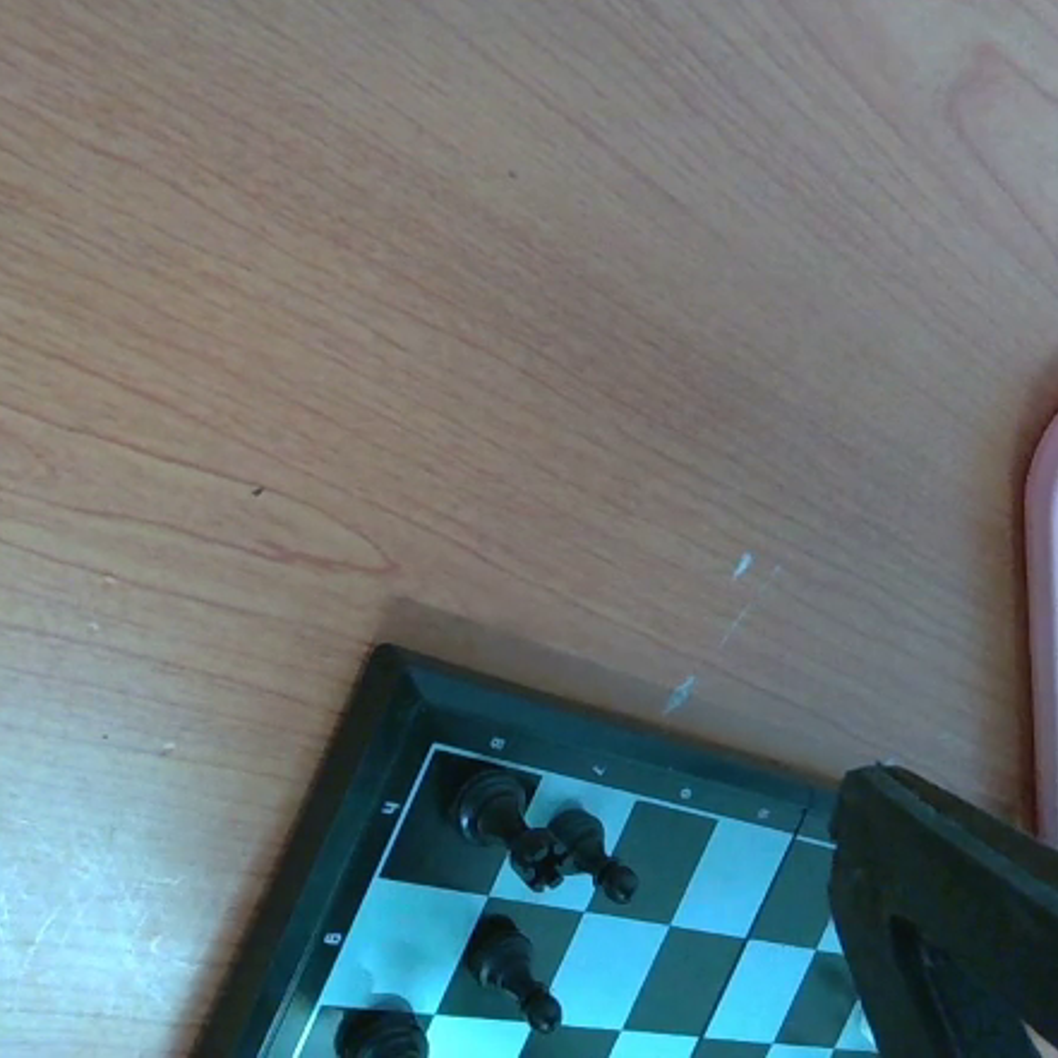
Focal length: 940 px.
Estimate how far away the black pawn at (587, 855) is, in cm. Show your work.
Physical size ≈ 2.4 cm
Endpoints: (559, 814), (620, 903)
Size in pixels = √((620 − 559)² + (903 − 814)²) = 108 px
Distance from the camera = focal length × physical size / size in pixels = 940 × 2.4 / 108 = 20.9 cm
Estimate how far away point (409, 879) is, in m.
0.21
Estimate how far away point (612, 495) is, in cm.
22.9
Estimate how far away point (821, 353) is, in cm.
24.7
